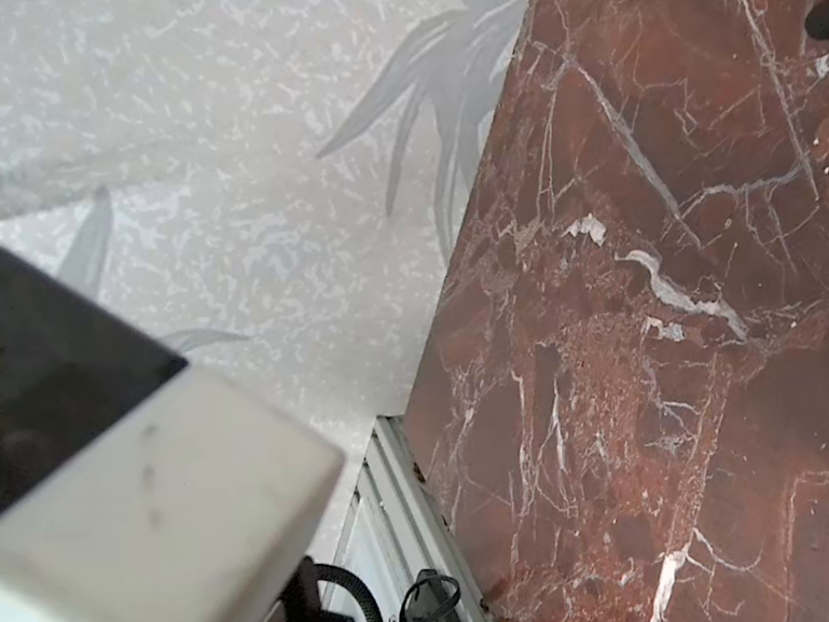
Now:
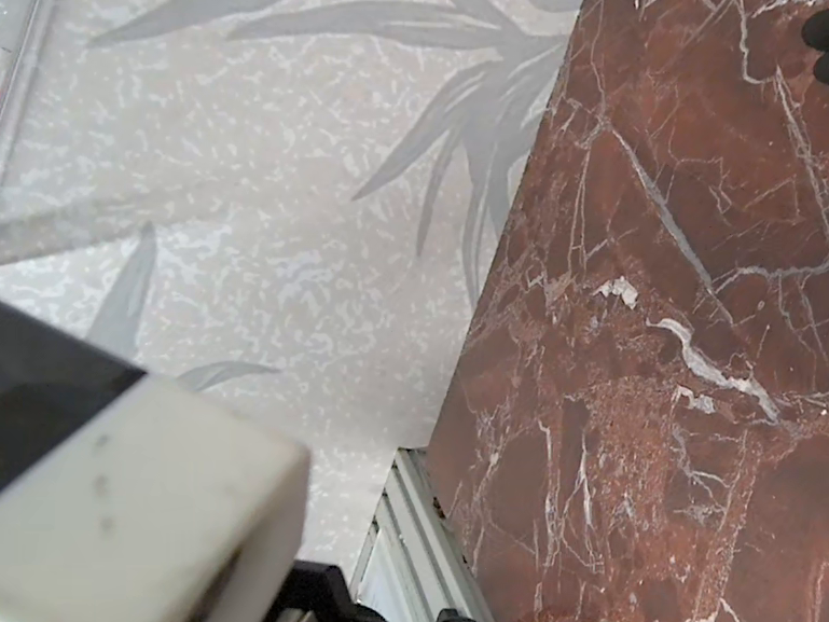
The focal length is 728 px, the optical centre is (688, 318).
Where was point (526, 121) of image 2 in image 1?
[494, 72]
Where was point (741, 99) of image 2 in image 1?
[704, 15]
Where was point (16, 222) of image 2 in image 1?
out of view
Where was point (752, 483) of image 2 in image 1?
[723, 407]
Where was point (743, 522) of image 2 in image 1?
[714, 447]
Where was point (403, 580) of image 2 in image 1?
[384, 547]
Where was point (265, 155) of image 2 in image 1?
[222, 112]
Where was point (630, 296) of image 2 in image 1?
[598, 233]
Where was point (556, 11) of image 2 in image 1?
out of view
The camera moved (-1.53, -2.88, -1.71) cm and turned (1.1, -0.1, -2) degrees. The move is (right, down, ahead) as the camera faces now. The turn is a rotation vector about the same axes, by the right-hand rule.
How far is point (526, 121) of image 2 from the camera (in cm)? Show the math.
Same point in image 1: (494, 72)
Lens distortion: small, but non-square pixels can throw off triangulation
Estimated depth ≈ 68.3 cm
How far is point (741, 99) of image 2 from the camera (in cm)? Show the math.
Same point in image 1: (704, 15)
Lens distortion: small, but non-square pixels can throw off triangulation
Estimated depth ≈ 41.4 cm
